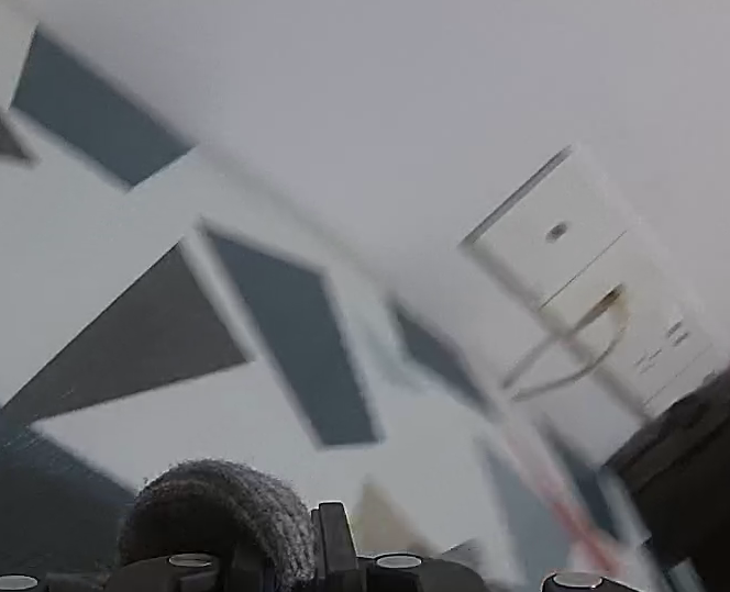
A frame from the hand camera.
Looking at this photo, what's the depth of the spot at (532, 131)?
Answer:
Maybe 20.2 inches.
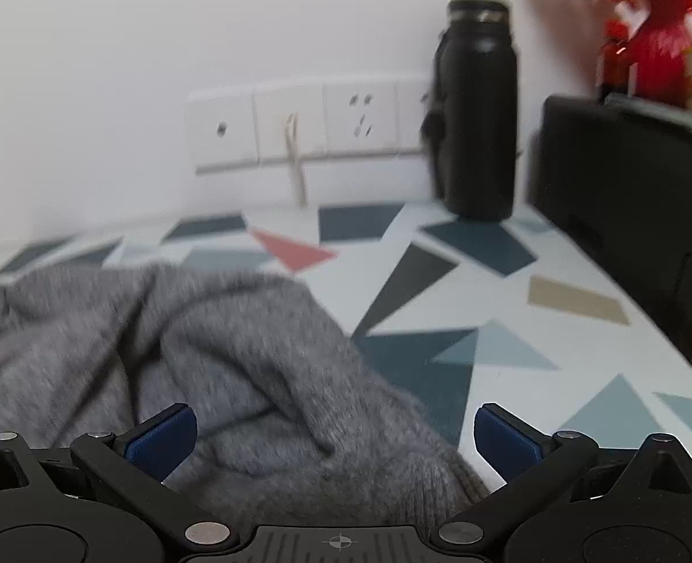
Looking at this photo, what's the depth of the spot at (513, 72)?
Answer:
Maybe 15.6 inches.
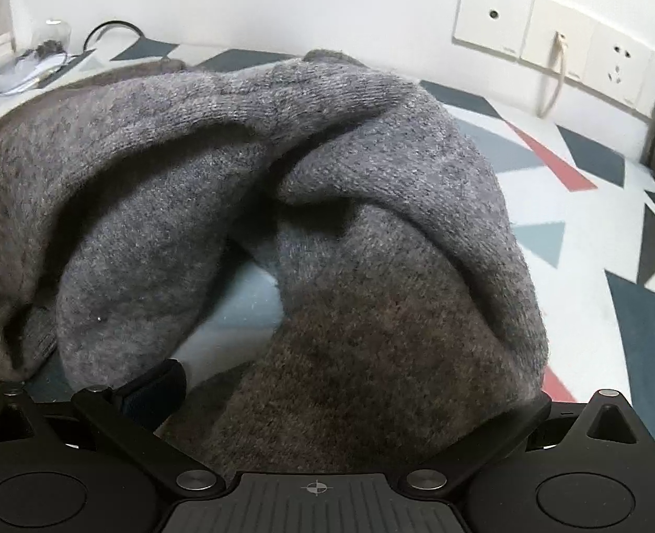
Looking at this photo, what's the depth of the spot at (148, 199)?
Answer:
Maybe 4.4 inches.
